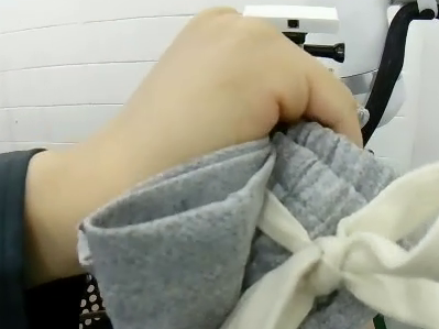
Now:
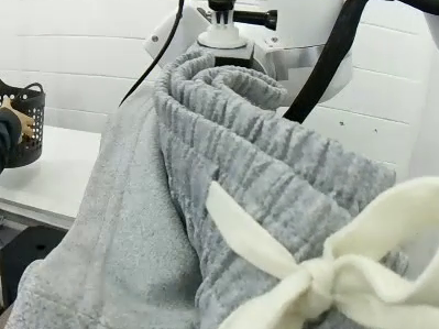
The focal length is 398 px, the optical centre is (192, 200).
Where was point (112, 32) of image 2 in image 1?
[95, 58]
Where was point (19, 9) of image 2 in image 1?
out of view
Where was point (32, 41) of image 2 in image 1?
[12, 76]
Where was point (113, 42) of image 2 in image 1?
[97, 68]
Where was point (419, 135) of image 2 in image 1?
[418, 127]
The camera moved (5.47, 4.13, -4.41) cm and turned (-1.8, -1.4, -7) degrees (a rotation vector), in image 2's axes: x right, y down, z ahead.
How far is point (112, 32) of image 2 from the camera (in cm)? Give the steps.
Match in image 1: (95, 58)
Lens distortion: too large to triangulate
Depth ~ 166.6 cm
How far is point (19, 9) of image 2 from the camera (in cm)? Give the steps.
Match in image 1: out of view, so can't triangulate
Depth ~ 171.2 cm
